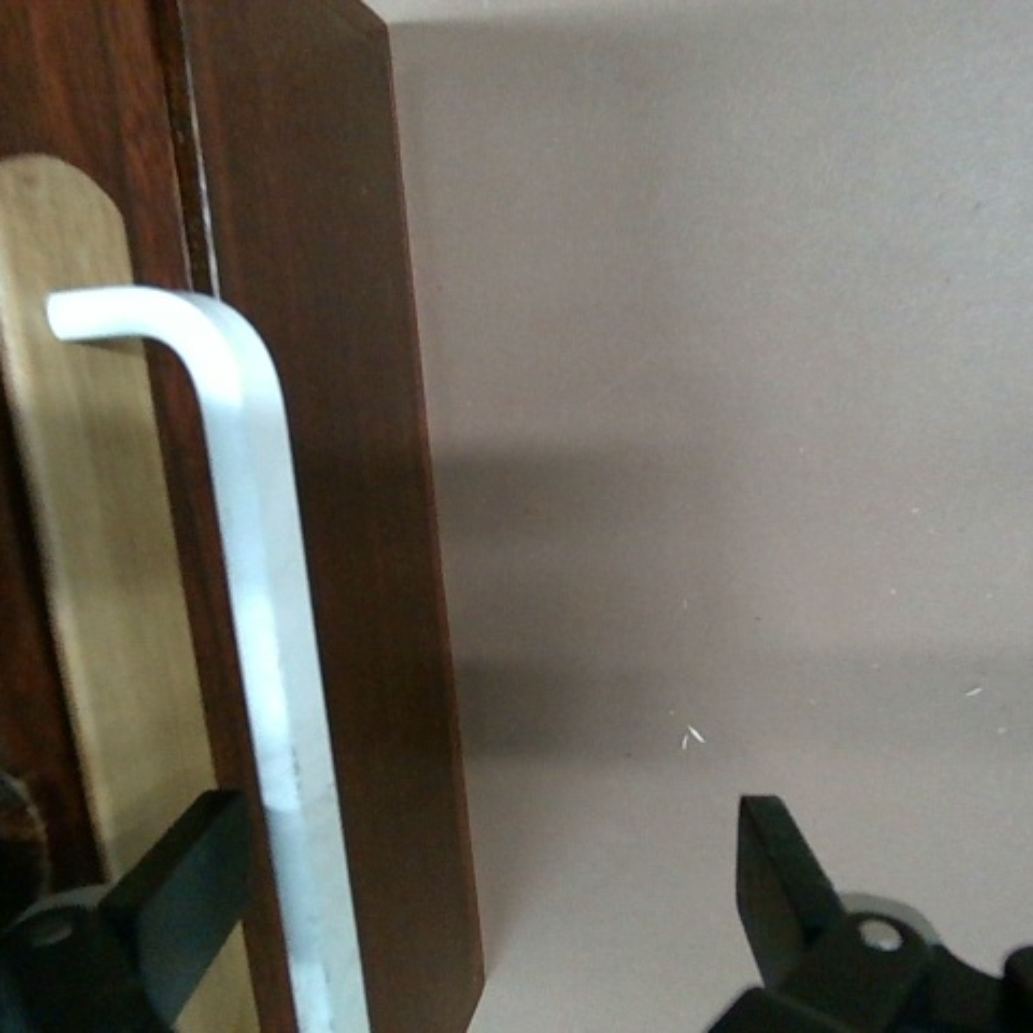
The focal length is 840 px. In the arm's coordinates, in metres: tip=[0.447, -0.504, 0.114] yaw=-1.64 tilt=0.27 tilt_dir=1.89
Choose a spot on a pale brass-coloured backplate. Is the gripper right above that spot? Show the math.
Pale brass-coloured backplate: pixel (76, 541)
Spot straight below the gripper: (605, 639)
Offset right in the picture ≈ -0.055 m
Offset up in the picture ≈ 0.066 m
Picture right, in the arm's axes = (cos(yaw), sin(yaw)) = (cos(-1.64), sin(-1.64)) = (-0.069, -0.998)
Picture up, in the arm's axes = (-sin(yaw), cos(yaw)) = (0.998, -0.069)
Move = offset right × picture right + offset up × picture up = -0.055 × (-0.069, -0.998) + 0.066 × (0.998, -0.069) = (0.070, 0.050) m
Target = tip + move = (0.447, -0.504) + (0.070, 0.050) = (0.517, -0.454) m
Distance to move = √(0.070² + 0.050²) = 0.086 m
Lined up (within 0.02 m)? 0.086 ≥ 0.02, so no
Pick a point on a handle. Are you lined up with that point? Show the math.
Handle: pixel (270, 646)
Spot straight below the gripper: (605, 639)
Offset right in the picture ≈ -0.025 m
Offset up in the picture ≈ 0.049 m
Picture right, in the arm's axes = (cos(yaw), sin(yaw)) = (cos(-1.64), sin(-1.64)) = (-0.069, -0.998)
Picture up, in the arm's axes = (-sin(yaw), cos(yaw)) = (0.998, -0.069)
Move = offset right × picture right + offset up × picture up = -0.025 × (-0.069, -0.998) + 0.049 × (0.998, -0.069) = (0.051, 0.022) m
Target = tip + move = (0.447, -0.504) + (0.051, 0.022) = (0.498, -0.482) m
Distance to move = √(0.051² + 0.022²) = 0.056 m
Lined up (within 0.02 m)? 0.056 ≥ 0.02, so no
